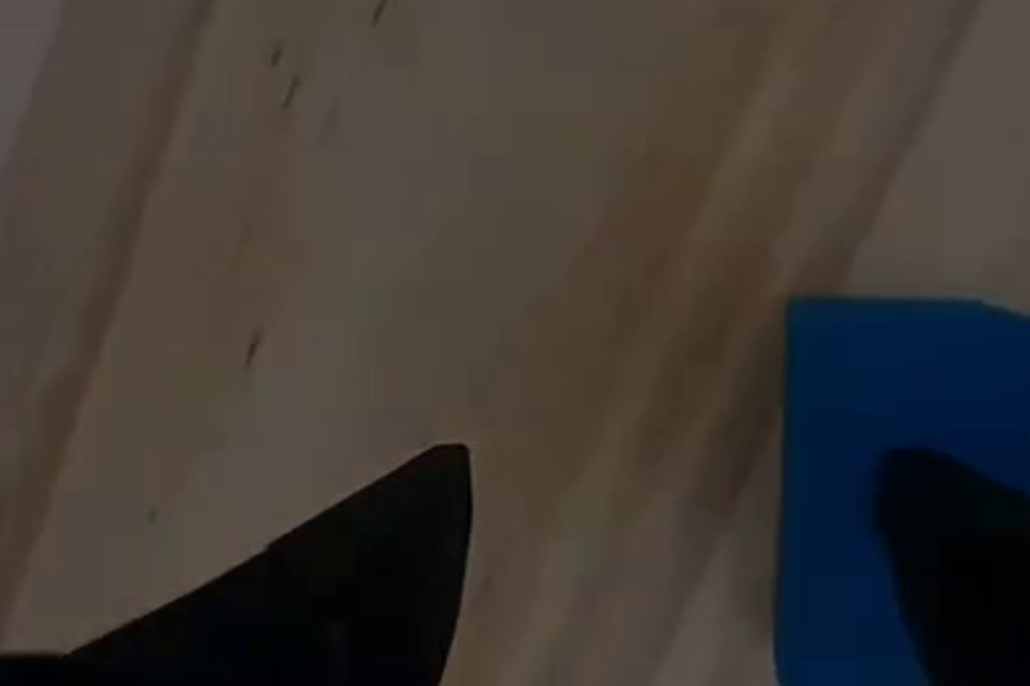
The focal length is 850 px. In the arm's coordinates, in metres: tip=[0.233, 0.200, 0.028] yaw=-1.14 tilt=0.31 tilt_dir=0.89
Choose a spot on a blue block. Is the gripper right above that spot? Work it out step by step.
Blue block: at (836, 519)
Going straight down, the gripper lands at: (699, 447)
Error right in the picture ≈ 0.019 m
Error up in the picture ≈ -0.003 m
Picture right, in the arm's axes = (cos(yaw), sin(yaw)) = (cos(-1.14), sin(-1.14)) = (0.418, -0.909)
Picture up, in the arm's axes = (-sin(yaw), cos(yaw)) = (0.909, 0.418)
Move = error right × picture right + error up × picture up = 0.019 × (0.418, -0.909) + (-0.003) × (0.909, 0.418) = (0.005, -0.019) m
New position = tip + move = (0.233, 0.200) + (0.005, -0.019) = (0.238, 0.181) m
Length of the move = √(0.005² + (-0.019)²) = 0.01965 m
Lined up (within 0.02 m)? 0.01965 < 0.02, so yes
